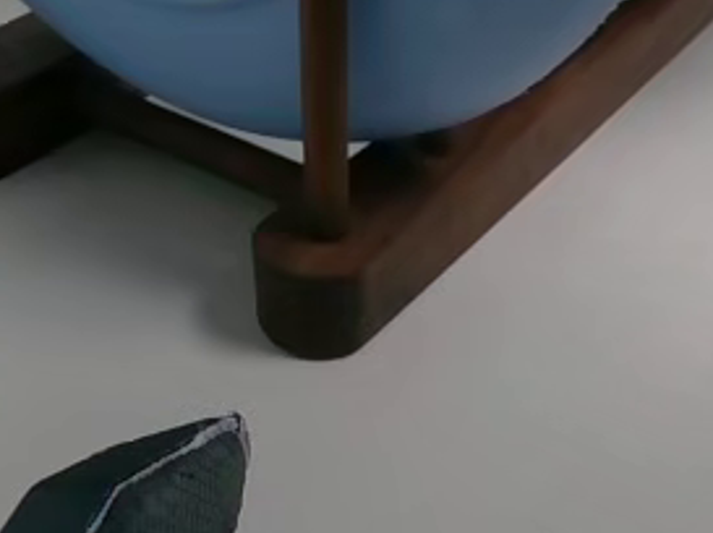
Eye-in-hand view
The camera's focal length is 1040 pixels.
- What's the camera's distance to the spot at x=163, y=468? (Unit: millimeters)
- 84 millimeters
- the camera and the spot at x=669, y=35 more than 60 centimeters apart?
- nope
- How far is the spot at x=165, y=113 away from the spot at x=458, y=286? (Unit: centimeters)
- 7.7 centimeters
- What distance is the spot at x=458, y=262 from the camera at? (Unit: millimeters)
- 221 millimeters
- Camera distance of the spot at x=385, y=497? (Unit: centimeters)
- 16.8 centimeters
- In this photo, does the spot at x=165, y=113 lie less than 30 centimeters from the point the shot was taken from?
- yep
